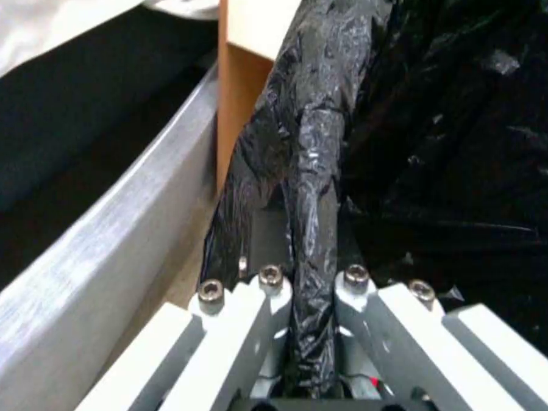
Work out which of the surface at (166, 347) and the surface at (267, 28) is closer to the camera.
the surface at (166, 347)

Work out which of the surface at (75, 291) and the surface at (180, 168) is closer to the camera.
the surface at (75, 291)

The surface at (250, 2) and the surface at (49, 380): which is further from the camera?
the surface at (250, 2)

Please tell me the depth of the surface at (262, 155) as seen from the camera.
13.3 centimeters

